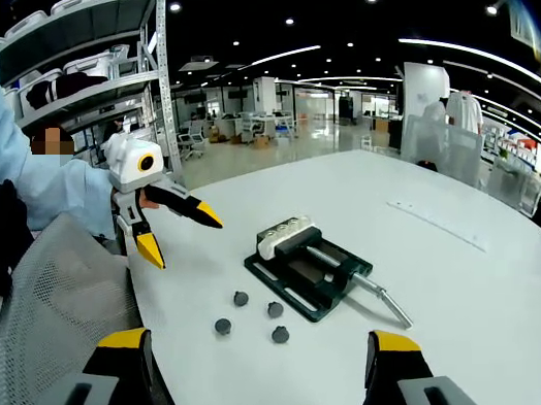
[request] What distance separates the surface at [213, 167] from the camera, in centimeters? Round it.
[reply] 334 cm.
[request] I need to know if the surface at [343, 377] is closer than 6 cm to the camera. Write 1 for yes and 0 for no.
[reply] 0
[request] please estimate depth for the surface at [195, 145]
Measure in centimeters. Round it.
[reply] 429 cm.
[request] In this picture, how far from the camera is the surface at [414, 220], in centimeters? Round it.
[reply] 42 cm.
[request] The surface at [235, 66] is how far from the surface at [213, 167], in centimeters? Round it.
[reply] 270 cm.
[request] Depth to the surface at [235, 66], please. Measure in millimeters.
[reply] 4209 mm.
